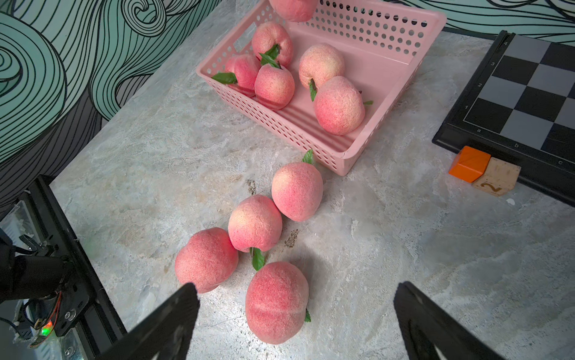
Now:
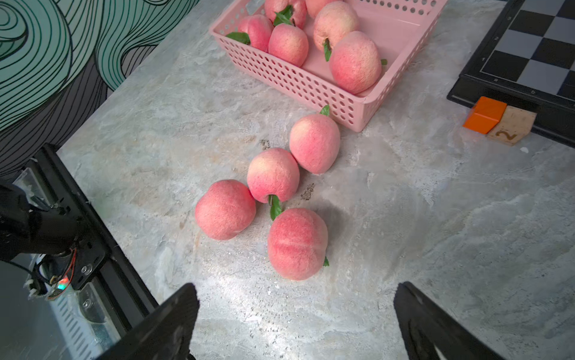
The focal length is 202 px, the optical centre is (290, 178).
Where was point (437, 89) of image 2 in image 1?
[423, 132]
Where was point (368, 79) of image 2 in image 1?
[352, 124]
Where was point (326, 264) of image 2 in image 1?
[308, 319]
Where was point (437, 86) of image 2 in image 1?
[423, 128]
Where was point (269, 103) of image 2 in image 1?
[256, 140]
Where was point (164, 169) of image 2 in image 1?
[152, 207]
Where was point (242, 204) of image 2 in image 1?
[221, 258]
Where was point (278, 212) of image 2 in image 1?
[260, 261]
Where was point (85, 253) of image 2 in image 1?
[70, 296]
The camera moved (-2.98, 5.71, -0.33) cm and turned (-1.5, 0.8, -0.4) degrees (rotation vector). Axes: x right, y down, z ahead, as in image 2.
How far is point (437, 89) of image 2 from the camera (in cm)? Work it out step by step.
Match in image 1: (423, 132)
Lens distortion: small, but non-square pixels can throw off triangulation
Depth ≈ 31.7 cm
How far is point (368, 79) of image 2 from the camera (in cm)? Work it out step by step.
Match in image 1: (352, 124)
Lens distortion: small, but non-square pixels can throw off triangulation
Depth ≈ 30.5 cm
